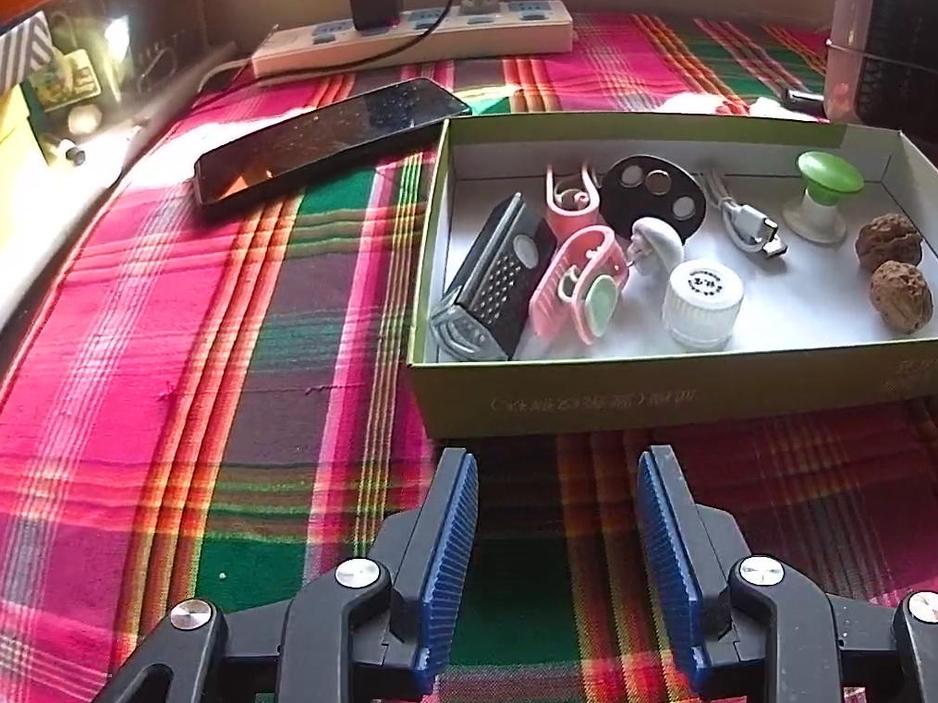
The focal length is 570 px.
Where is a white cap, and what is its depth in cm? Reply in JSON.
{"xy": [701, 301], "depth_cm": 18.5}
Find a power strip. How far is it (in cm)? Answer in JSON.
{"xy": [517, 32], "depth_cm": 38.6}
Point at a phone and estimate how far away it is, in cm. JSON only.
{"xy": [331, 144], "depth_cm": 27.8}
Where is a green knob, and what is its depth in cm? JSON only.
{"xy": [826, 194], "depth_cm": 22.9}
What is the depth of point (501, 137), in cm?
24.9
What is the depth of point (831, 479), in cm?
16.0
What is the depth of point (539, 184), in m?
0.261
